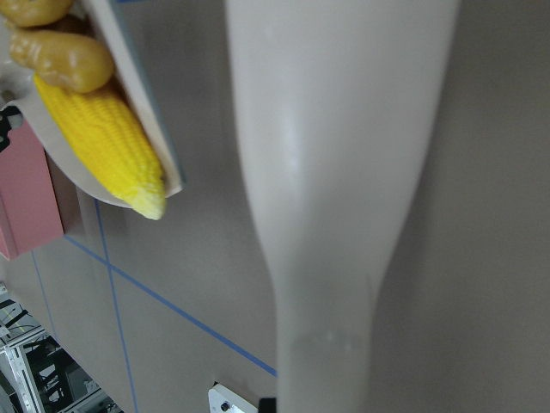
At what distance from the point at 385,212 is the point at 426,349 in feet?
0.672

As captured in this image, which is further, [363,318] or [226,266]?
[226,266]

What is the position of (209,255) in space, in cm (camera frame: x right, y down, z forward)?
(-7.9, 5.9, 47.0)

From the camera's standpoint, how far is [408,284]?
30.5 centimetres

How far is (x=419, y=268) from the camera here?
11.61 inches

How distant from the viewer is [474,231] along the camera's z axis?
260 mm

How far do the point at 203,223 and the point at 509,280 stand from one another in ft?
1.016

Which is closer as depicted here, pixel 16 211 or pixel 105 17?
pixel 105 17

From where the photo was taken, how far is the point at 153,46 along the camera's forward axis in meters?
0.415

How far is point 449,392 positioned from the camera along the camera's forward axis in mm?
312

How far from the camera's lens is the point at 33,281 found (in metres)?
1.042

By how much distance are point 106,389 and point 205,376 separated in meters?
0.487

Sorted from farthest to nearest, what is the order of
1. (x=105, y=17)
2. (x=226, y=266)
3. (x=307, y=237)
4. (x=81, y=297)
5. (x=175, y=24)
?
(x=81, y=297)
(x=226, y=266)
(x=175, y=24)
(x=105, y=17)
(x=307, y=237)

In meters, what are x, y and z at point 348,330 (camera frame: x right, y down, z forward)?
(0.029, 0.051, 0.161)

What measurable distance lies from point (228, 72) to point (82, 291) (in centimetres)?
64.4

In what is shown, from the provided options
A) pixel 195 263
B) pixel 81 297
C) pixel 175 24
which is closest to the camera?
pixel 175 24

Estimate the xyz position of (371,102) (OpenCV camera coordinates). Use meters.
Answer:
(0.034, -0.036, 0.140)

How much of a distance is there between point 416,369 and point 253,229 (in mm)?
193

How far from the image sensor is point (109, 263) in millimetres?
677

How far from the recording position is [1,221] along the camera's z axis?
0.672m

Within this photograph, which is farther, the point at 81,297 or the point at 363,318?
the point at 81,297

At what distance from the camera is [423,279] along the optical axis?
296 mm
